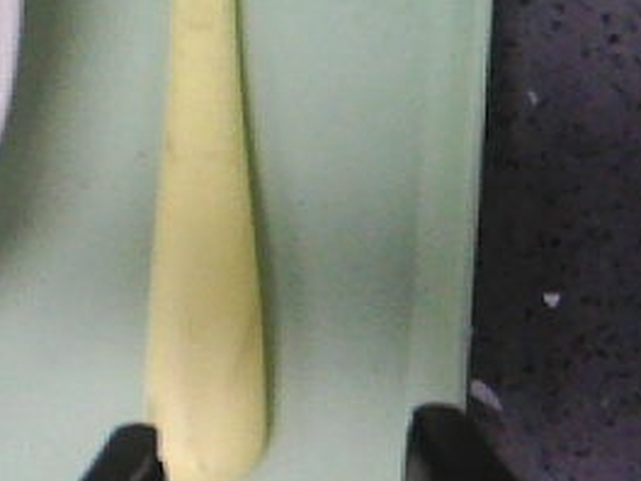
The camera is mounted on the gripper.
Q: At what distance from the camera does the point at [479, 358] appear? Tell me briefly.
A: I'd say 0.229 m.
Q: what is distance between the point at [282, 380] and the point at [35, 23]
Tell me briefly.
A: Roughly 0.081 m in a straight line.
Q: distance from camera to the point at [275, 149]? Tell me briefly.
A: Somewhere near 0.223 m.
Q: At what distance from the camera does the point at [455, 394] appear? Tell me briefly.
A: Approximately 0.218 m.
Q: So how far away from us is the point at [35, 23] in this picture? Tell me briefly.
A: 0.221 m or so.
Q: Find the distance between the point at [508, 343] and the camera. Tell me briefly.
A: Maybe 0.229 m.
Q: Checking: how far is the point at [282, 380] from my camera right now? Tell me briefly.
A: 0.225 m or so.
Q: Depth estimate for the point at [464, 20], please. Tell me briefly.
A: 0.219 m.
